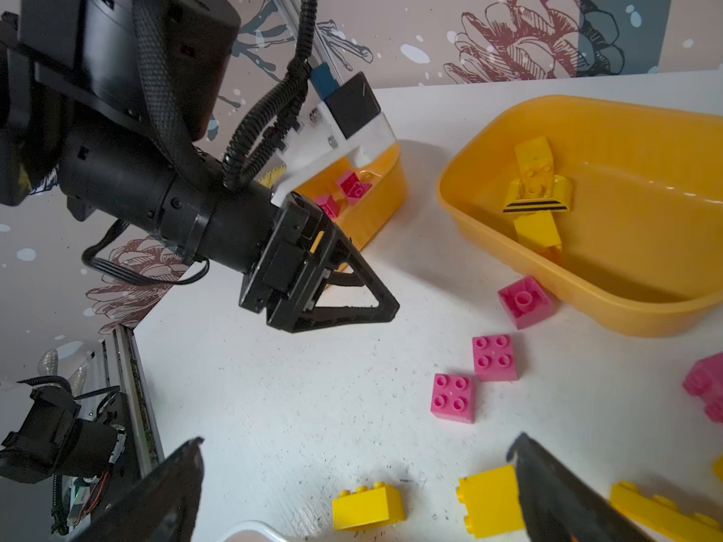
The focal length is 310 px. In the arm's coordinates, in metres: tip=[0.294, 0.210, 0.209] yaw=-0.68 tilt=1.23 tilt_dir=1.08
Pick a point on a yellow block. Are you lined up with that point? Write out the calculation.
Yellow block: at (487, 492)
Going straight down, the gripper lands at: (472, 512)
Offset right in the picture ~ 0.012 m
Offset up in the picture ~ 0.010 m
Picture right, in the arm's axes = (cos(yaw), sin(yaw)) = (cos(-0.68), sin(-0.68)) = (0.778, -0.629)
Picture up, in the arm's axes = (-sin(yaw), cos(yaw)) = (0.629, 0.778)
Move = offset right * picture right + offset up * picture up = 0.012 * (0.778, -0.629) + 0.010 * (0.629, 0.778) = (0.016, 0.000) m
New position = tip + move = (0.294, 0.210) + (0.016, 0.000) = (0.310, 0.210) m
Length of the move = sqrt(0.016**2 + 0.000**2) = 0.016 m
Lined up (within 0.02 m)? 0.016 < 0.02, so yes
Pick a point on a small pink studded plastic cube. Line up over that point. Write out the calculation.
Small pink studded plastic cube: at (453, 401)
Going straight down, the gripper lands at: (472, 512)
Offset right in the picture ~ 0.000 m
Offset up in the picture ~ 0.070 m
Picture right, in the arm's axes = (cos(yaw), sin(yaw)) = (cos(-0.68), sin(-0.68)) = (0.778, -0.629)
Picture up, in the arm's axes = (-sin(yaw), cos(yaw)) = (0.629, 0.778)
Move = offset right * picture right + offset up * picture up = 0.000 * (0.778, -0.629) + 0.070 * (0.629, 0.778) = (0.044, 0.054) m
New position = tip + move = (0.294, 0.210) + (0.044, 0.054) = (0.338, 0.264) m
Length of the move = sqrt(0.044**2 + 0.054**2) = 0.070 m
Already lined up (within 0.02 m)? 0.070 >= 0.02, so no
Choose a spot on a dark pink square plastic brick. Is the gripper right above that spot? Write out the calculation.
Dark pink square plastic brick: at (493, 350)
Going straight down, the gripper lands at: (472, 512)
Offset right in the picture ~ 0.041 m
Offset up in the picture ~ 0.104 m
Picture right, in the arm's axes = (cos(yaw), sin(yaw)) = (cos(-0.68), sin(-0.68)) = (0.778, -0.629)
Picture up, in the arm's axes = (-sin(yaw), cos(yaw)) = (0.629, 0.778)
Move = offset right * picture right + offset up * picture up = 0.041 * (0.778, -0.629) + 0.104 * (0.629, 0.778) = (0.097, 0.055) m
New position = tip + move = (0.294, 0.210) + (0.097, 0.055) = (0.391, 0.265) m
Length of the move = sqrt(0.097**2 + 0.055**2) = 0.112 m
Lined up (within 0.02 m)? 0.112 >= 0.02, so no
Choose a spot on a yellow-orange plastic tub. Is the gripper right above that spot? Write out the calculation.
Yellow-orange plastic tub: at (692, 187)
Going straight down, the gripper lands at: (472, 512)
Offset right in the picture ~ 0.230 m
Offset up in the picture ~ 0.200 m
Picture right, in the arm's axes = (cos(yaw), sin(yaw)) = (cos(-0.68), sin(-0.68)) = (0.778, -0.629)
Picture up, in the arm's axes = (-sin(yaw), cos(yaw)) = (0.629, 0.778)
Move = offset right * picture right + offset up * picture up = 0.230 * (0.778, -0.629) + 0.200 * (0.629, 0.778) = (0.305, 0.011) m
New position = tip + move = (0.294, 0.210) + (0.305, 0.011) = (0.599, 0.221) m
Length of the move = sqrt(0.305**2 + 0.011**2) = 0.305 m
Lined up (within 0.02 m)? 0.305 >= 0.02, so no
